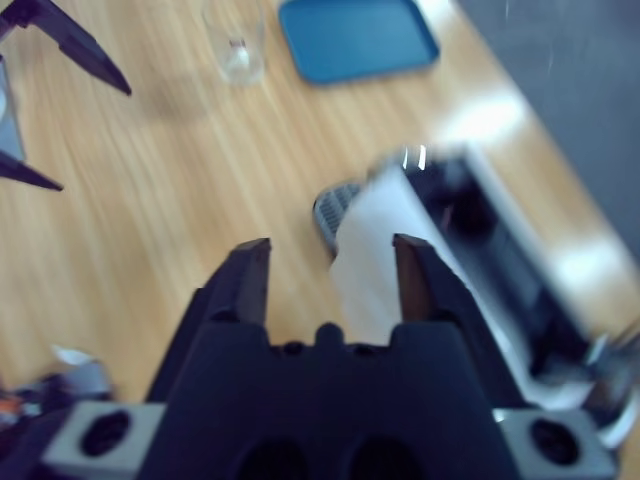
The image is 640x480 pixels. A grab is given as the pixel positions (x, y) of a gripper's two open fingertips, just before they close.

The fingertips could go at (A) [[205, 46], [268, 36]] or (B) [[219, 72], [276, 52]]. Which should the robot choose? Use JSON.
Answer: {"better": "A", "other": "slips"}

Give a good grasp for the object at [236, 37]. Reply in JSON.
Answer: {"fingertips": [[210, 55], [268, 36]]}

